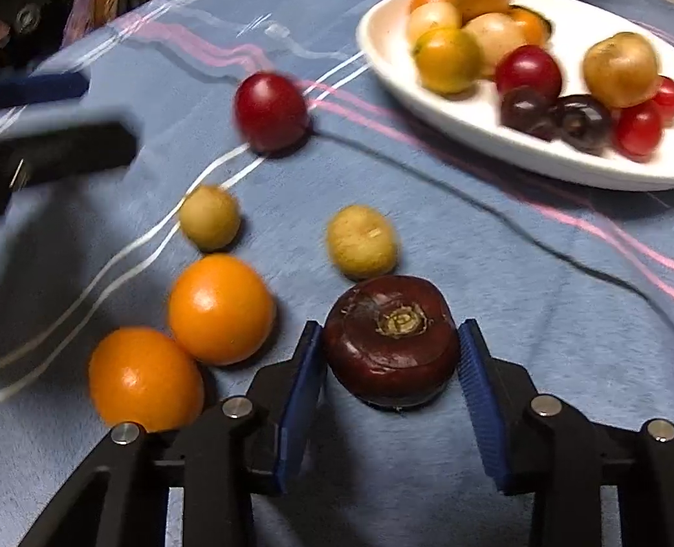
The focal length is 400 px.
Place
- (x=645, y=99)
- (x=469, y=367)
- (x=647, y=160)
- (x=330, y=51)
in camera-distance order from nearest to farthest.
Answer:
(x=469, y=367)
(x=645, y=99)
(x=647, y=160)
(x=330, y=51)

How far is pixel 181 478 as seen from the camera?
72 mm

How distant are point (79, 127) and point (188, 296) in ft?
0.196

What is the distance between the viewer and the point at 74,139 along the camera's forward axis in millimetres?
84

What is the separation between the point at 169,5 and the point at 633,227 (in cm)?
49.9

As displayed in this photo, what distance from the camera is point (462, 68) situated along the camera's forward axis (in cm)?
17.7

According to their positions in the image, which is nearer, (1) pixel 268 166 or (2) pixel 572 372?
(2) pixel 572 372

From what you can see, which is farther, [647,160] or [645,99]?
[647,160]

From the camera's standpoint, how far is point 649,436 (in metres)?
0.057

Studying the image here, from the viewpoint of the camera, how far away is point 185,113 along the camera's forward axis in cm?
22.7

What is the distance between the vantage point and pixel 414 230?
0.515 feet

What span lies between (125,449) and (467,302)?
0.116m

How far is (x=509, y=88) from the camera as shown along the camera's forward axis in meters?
0.168

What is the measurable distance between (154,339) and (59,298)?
0.299ft

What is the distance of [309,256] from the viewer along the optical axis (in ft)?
0.520

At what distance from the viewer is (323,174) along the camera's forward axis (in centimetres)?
18.4

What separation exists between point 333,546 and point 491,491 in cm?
4.9

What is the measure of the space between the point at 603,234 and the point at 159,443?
0.173 meters

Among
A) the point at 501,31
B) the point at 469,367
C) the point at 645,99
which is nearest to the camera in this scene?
the point at 469,367

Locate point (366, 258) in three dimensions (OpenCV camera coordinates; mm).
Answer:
(10, -5, 134)

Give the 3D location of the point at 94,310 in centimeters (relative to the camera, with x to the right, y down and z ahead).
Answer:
(-10.9, 1.9, 15.3)

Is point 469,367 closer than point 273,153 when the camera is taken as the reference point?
Yes

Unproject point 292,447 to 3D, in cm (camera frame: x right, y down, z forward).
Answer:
(-1.0, 3.7, 7.9)
